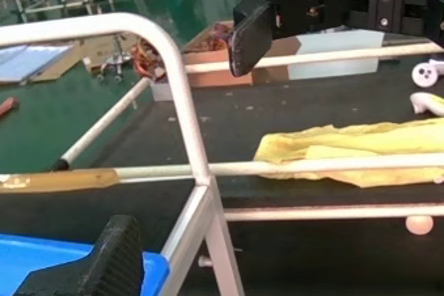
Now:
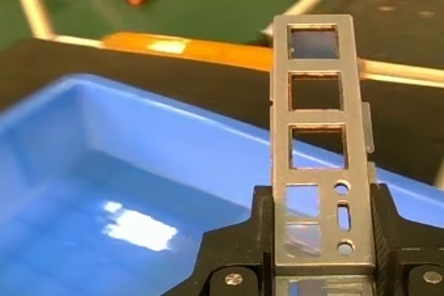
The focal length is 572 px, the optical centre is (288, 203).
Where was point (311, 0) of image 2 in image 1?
[101, 124]
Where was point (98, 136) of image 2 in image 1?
out of view
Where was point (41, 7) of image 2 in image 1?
out of view
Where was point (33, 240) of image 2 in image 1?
out of view
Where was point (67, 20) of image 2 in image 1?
out of view
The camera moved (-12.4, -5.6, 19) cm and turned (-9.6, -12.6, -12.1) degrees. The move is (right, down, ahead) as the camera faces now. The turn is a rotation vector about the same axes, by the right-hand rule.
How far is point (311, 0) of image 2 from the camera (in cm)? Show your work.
Same point in image 1: (101, 124)
Lens distortion: small
Without the rotation = (101, 124) rotated by (9.6, 12.6, 12.1) degrees = (258, 4)
Parallax in x = 258 − 311 = -53 px
Pixels from centre = 258 − 288 = -30 px
Depth = (focal length × move right − pixels from centre × move ahead) ÷ parallax = (572 × (-12.4) − (-30) × 19) ÷ (-53) = (-7092.8 − (-570)) ÷ (-53) = -6522.8 ÷ (-53) = 123.1 cm
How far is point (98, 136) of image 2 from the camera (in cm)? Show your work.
Same point in image 1: out of view, so can't triangulate
Depth by eye ≈ 46.9 cm
